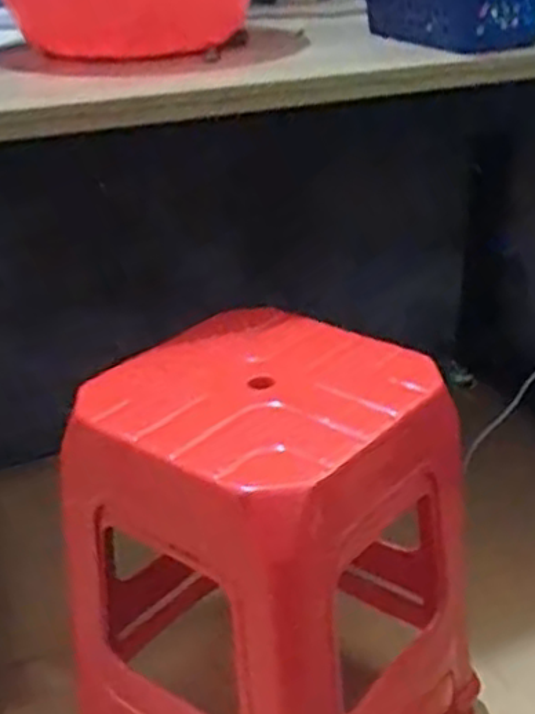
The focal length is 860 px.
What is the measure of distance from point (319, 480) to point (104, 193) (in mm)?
449

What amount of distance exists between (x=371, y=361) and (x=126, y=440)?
24.8 centimetres

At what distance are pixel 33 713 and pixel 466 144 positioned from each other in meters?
0.896

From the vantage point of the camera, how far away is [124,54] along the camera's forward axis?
959mm

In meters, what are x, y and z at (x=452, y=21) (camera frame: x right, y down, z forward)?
(0.196, -0.348, 0.936)

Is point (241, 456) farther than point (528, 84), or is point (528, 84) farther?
point (528, 84)

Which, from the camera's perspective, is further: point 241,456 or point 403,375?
point 403,375

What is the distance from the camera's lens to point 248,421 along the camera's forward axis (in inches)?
29.28

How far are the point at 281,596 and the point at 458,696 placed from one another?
40.6 centimetres

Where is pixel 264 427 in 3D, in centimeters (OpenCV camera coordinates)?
(-0.3, 6.1, 73.5)

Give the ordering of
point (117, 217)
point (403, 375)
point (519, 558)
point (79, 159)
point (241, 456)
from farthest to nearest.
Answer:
point (519, 558) → point (117, 217) → point (79, 159) → point (403, 375) → point (241, 456)

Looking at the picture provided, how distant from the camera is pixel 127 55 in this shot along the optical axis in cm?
96.5

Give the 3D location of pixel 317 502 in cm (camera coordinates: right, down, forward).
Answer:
(4.0, 11.6, 67.2)

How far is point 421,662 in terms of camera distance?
85.9 centimetres

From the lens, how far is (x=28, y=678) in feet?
3.798

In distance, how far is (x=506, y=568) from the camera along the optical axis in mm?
1534

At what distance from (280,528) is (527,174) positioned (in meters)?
0.611

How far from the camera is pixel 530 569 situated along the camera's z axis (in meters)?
1.517

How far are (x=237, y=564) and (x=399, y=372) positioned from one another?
24.2cm

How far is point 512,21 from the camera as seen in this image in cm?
95.1

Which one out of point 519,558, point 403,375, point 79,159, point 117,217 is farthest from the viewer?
point 519,558

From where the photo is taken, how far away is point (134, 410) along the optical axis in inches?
30.61

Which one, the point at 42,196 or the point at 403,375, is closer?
the point at 403,375
